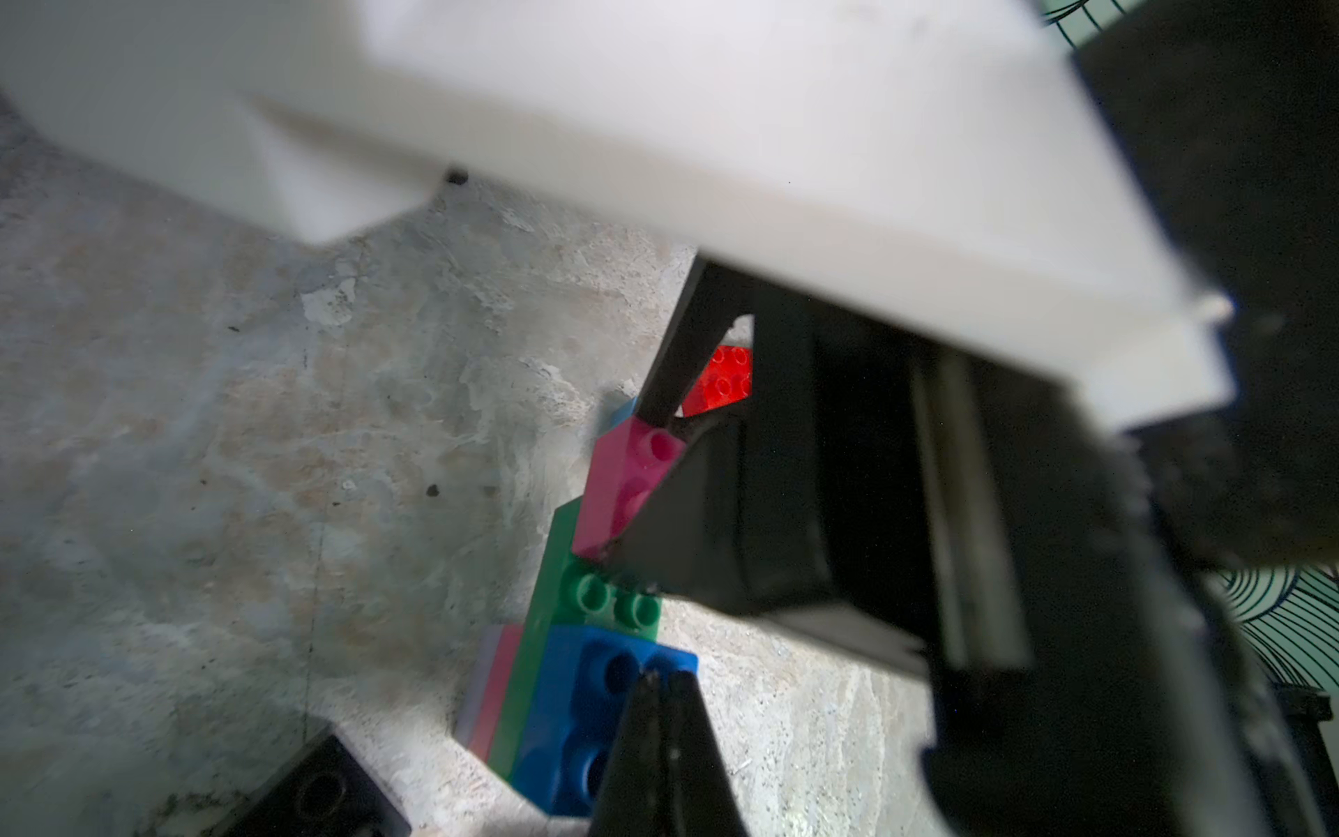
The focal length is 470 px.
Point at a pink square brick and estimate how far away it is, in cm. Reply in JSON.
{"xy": [634, 455], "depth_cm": 11.3}
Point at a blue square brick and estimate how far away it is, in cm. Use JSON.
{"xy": [597, 660], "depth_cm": 9.9}
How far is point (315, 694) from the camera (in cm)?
13.1
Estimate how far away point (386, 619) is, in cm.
14.5
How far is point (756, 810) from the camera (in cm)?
19.2
